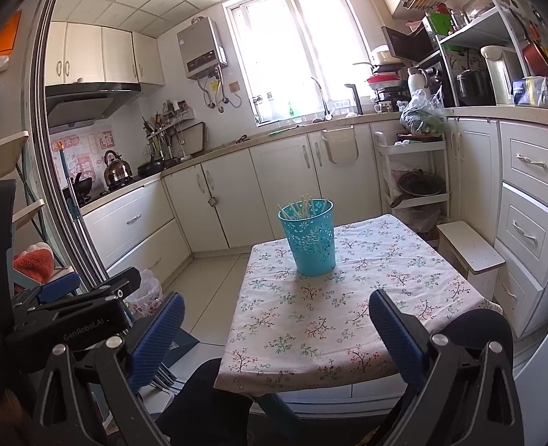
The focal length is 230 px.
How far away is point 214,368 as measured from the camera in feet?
1.245

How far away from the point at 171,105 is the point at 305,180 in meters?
1.475

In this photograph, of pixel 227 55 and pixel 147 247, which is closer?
pixel 147 247

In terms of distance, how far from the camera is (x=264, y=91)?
1717 mm

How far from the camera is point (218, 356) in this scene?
2.770 ft

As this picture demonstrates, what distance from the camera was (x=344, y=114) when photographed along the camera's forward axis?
1532 millimetres

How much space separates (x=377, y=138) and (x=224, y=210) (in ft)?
3.576

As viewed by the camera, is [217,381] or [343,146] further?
[343,146]

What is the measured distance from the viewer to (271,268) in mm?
619

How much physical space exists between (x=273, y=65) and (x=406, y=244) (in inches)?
71.02

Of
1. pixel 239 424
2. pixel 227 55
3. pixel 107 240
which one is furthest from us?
pixel 227 55

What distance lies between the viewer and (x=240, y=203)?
151.8 centimetres

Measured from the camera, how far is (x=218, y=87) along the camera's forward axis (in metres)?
1.687

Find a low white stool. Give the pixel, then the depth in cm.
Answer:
(469,249), 62.7 cm

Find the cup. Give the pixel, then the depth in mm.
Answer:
[308,238], 494 mm

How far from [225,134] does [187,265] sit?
3.816 feet

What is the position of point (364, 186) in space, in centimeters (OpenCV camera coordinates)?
(53.9, -22.2, 128.0)

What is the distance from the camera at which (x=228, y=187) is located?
4.890 ft

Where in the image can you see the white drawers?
[532, 212]

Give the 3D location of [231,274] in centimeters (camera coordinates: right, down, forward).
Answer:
(-28.1, 34.3, 147.1)
